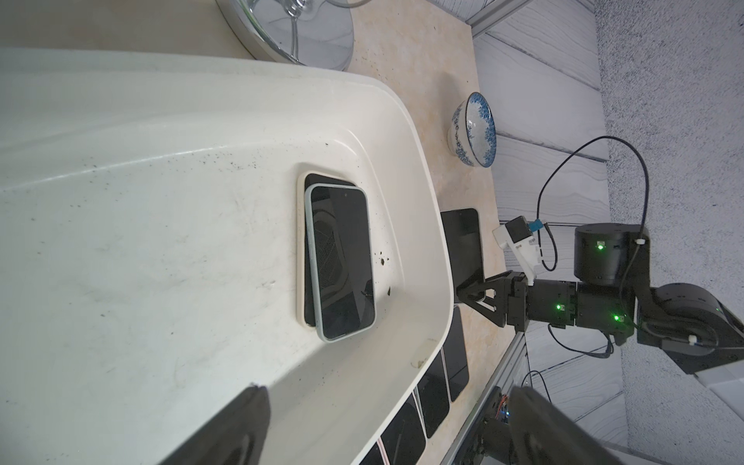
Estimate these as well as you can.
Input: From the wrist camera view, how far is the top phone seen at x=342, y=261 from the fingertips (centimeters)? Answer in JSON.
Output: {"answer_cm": 18.6}
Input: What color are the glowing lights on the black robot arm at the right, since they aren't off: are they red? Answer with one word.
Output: Green
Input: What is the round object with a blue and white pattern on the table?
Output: A small bowl
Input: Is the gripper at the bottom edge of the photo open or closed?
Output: The gripper is open.
